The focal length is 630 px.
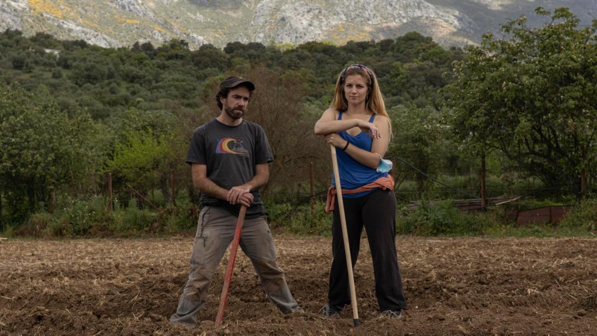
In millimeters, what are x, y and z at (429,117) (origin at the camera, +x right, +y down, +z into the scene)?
(5474, -2109, 26250)

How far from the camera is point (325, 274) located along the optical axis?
24.3 feet

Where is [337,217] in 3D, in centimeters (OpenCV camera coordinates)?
(34, 43, 552)

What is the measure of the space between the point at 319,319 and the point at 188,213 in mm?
13442

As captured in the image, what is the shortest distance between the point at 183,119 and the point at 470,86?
977 cm

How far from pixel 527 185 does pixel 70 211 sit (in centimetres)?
1411

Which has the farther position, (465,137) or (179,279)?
(465,137)

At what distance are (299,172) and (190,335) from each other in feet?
52.3

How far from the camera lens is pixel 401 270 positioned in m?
7.50

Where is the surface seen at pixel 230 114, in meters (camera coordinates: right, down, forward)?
(-0.59, -0.47, 5.42)

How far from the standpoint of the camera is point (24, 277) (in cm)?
856

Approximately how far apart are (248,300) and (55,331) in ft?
6.76

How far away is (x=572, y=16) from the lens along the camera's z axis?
17.6m

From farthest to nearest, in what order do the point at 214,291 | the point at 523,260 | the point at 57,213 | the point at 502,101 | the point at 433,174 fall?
1. the point at 433,174
2. the point at 57,213
3. the point at 502,101
4. the point at 523,260
5. the point at 214,291

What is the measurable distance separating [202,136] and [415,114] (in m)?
26.6

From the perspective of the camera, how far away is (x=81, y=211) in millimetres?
19266

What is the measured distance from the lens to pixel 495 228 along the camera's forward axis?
1534 centimetres

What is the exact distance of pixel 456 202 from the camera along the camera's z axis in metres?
16.0

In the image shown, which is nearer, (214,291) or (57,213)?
(214,291)

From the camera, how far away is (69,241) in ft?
57.5

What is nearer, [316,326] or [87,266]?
[316,326]

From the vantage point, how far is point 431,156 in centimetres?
2767

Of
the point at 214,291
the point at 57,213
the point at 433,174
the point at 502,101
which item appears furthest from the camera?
the point at 433,174
